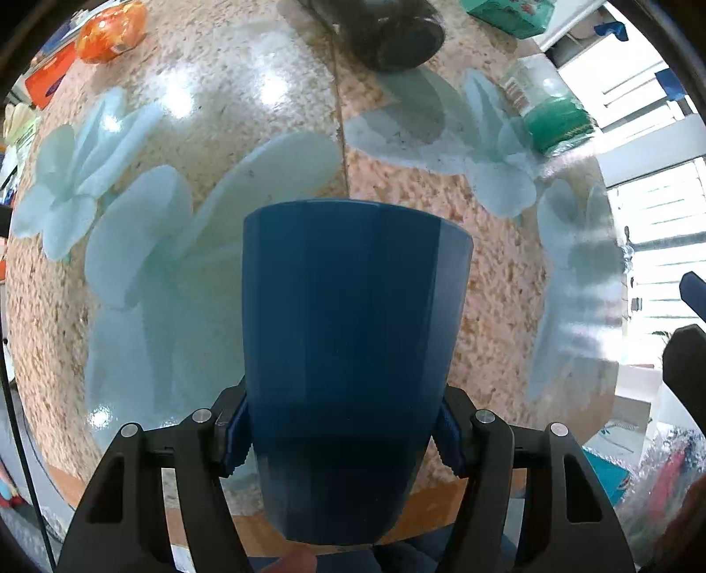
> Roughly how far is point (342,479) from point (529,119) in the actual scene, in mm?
approx 255 millimetres
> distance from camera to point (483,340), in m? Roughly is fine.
Around 0.15 metres.
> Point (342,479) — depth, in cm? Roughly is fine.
7 centimetres.
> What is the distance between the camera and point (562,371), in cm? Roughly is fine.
Its depth is about 17 centimetres.
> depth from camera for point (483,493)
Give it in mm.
Approximately 44 millimetres.
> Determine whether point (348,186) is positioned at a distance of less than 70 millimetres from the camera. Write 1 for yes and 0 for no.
0
